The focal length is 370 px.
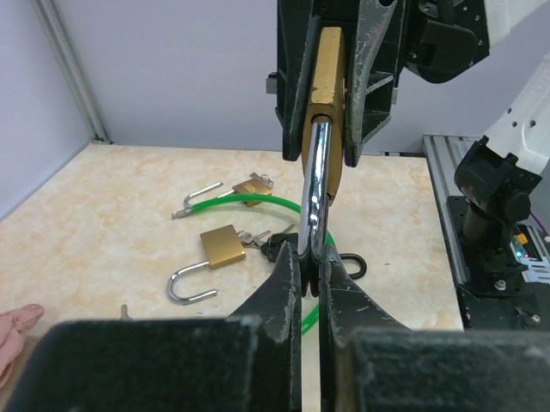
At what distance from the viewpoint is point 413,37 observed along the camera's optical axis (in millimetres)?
261

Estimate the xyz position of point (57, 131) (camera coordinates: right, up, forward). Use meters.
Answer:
(-0.434, 0.149, 0.788)

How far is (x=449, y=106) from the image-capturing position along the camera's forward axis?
2.295ft

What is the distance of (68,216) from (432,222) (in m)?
0.588

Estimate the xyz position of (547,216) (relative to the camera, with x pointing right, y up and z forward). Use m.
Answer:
(0.424, -0.017, 0.533)

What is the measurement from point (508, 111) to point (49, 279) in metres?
0.629

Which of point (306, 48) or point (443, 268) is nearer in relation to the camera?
point (306, 48)

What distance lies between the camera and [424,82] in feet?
2.231

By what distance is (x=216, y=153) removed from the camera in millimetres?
765

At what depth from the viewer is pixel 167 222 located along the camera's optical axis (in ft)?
1.996

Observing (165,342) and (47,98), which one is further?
(47,98)

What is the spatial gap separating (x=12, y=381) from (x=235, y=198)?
1.146ft

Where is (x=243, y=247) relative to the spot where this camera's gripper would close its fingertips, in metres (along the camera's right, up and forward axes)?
(-0.059, -0.041, 0.399)

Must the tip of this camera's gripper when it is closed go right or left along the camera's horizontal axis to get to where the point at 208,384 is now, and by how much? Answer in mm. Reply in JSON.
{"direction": "left", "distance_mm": 21}

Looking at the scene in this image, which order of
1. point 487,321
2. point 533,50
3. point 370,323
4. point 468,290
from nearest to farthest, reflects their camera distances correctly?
1. point 370,323
2. point 487,321
3. point 468,290
4. point 533,50

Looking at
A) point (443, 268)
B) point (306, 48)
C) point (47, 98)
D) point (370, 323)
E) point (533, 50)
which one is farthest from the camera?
point (47, 98)

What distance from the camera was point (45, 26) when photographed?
2.428 ft

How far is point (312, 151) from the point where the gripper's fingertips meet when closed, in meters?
0.043

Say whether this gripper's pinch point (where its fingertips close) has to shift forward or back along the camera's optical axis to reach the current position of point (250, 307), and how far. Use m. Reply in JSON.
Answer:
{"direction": "back", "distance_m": 0.063}

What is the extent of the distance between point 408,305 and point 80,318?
1.335ft

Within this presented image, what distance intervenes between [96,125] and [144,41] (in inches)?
9.62

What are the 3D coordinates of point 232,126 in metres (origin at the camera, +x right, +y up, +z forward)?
(-0.090, 0.172, 0.819)

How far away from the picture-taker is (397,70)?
7.96 inches

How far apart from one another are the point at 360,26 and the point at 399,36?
0.040 m

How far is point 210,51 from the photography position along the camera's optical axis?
2.371ft

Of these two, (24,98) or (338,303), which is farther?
(24,98)

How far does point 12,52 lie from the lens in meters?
0.683
